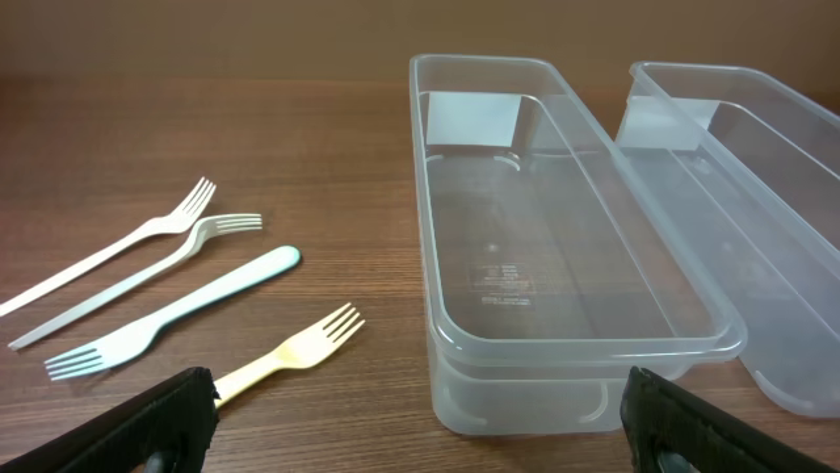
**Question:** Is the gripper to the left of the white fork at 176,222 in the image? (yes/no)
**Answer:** No.

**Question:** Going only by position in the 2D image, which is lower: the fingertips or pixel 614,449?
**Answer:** Pixel 614,449.

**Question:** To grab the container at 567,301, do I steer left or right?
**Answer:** right

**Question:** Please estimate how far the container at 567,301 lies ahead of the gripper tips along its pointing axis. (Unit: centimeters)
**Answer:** 18.6

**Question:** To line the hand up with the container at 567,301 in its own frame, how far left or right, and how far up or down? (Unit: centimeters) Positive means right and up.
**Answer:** [10.6, -10.5]

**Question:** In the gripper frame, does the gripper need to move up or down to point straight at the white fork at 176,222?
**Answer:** down

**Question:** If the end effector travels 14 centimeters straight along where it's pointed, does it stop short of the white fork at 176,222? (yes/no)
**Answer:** Yes.

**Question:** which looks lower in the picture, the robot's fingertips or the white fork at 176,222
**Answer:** The robot's fingertips.

